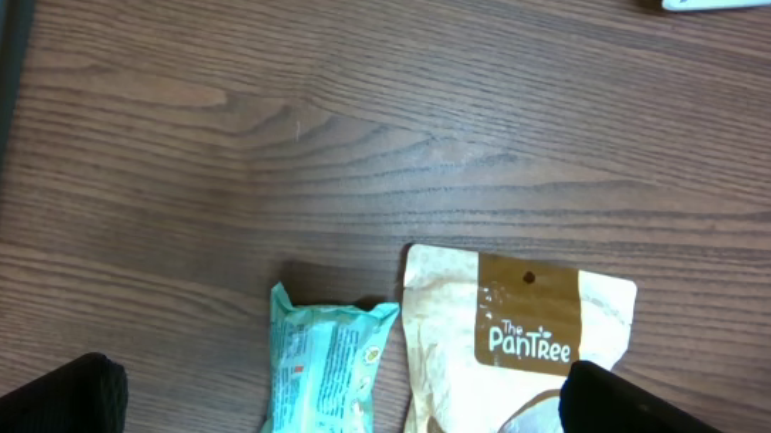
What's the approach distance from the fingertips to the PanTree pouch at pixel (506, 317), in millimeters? 151 mm.
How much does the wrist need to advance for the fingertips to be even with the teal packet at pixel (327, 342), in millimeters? 138 mm.
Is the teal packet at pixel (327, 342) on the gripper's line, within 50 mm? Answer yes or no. No.
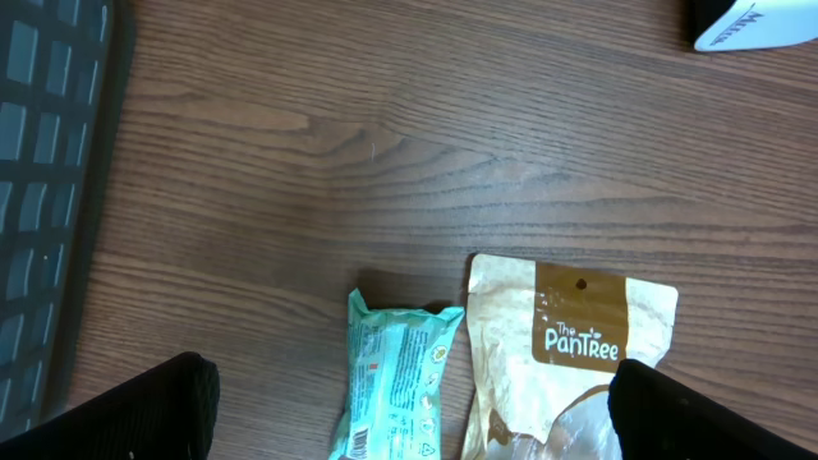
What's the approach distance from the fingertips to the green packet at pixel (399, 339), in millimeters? 139 mm.
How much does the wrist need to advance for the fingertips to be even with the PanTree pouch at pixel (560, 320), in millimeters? 150 mm.
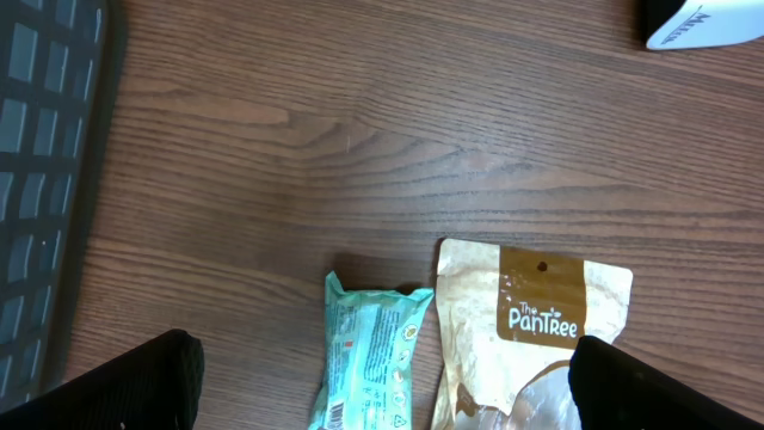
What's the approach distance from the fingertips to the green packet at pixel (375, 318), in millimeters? 139 mm.
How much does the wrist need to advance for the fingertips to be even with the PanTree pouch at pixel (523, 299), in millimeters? 151 mm.
